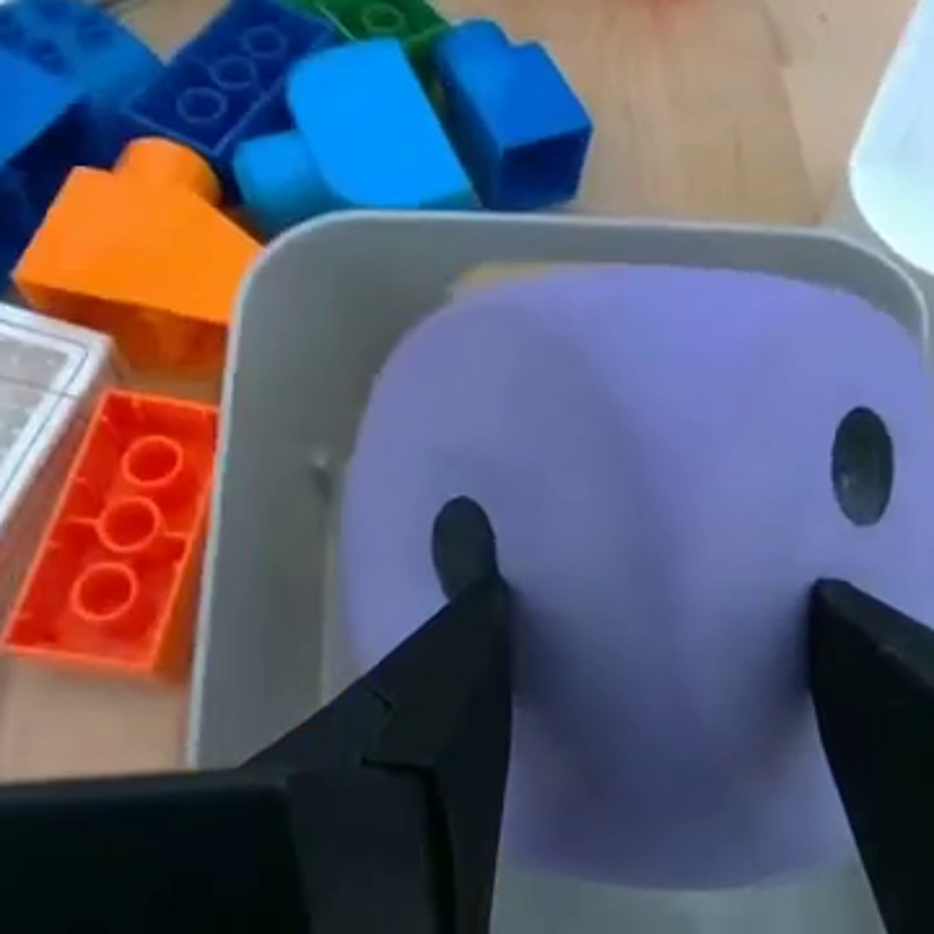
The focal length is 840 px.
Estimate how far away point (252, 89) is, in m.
0.226
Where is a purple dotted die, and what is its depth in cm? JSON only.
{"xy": [649, 572], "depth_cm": 9.4}
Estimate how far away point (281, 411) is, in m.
0.154
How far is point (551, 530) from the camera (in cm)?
10.0
